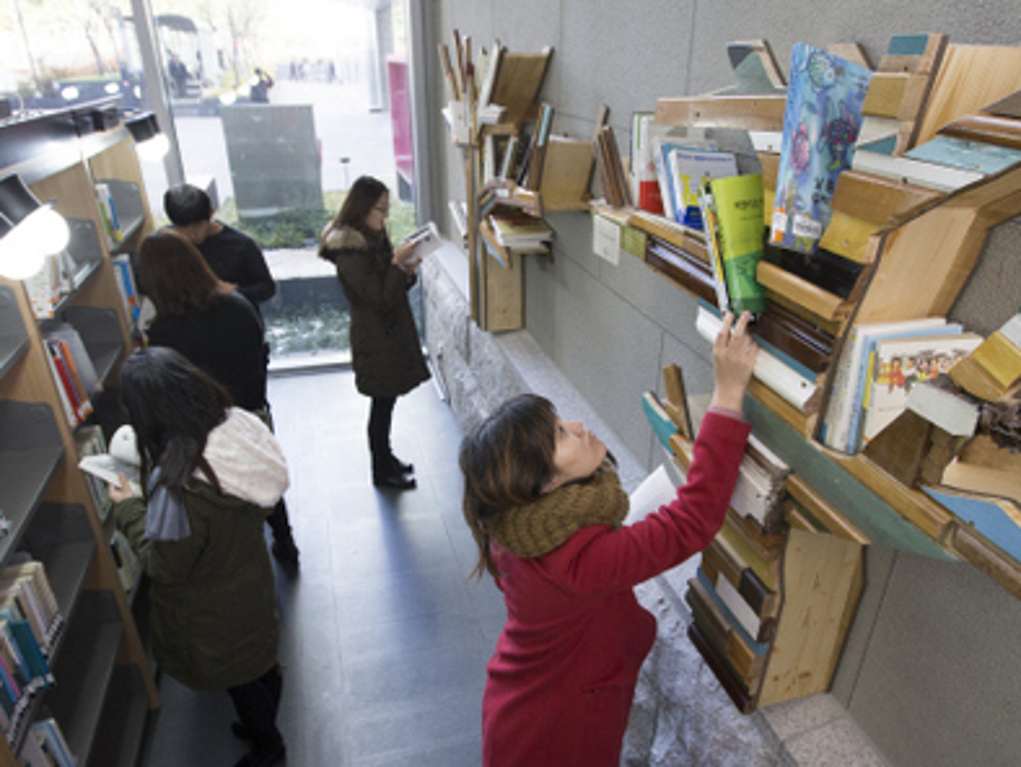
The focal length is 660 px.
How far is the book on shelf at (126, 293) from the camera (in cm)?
317.7
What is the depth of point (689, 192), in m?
1.389
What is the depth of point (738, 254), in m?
1.111
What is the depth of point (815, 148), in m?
0.978
